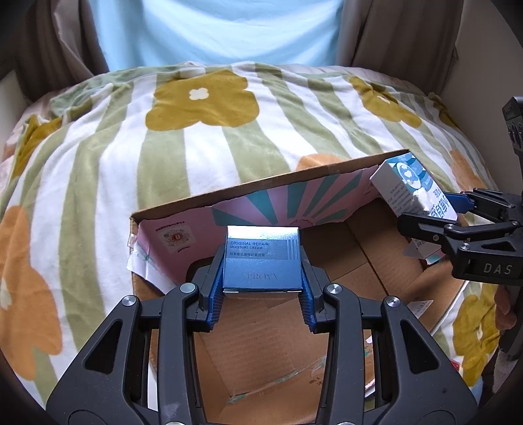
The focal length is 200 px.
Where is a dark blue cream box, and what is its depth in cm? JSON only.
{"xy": [262, 257], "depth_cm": 9.3}
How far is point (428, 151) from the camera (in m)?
0.387
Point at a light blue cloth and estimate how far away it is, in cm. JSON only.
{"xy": [155, 43], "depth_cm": 55.2}
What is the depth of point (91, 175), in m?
0.213
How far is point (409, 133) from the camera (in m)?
0.422
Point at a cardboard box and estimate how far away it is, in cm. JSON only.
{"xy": [260, 360], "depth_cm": 15.1}
